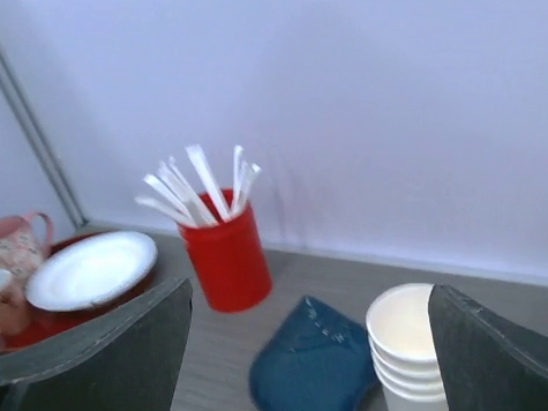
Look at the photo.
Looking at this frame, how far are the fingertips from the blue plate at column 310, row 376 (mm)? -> 417 mm.
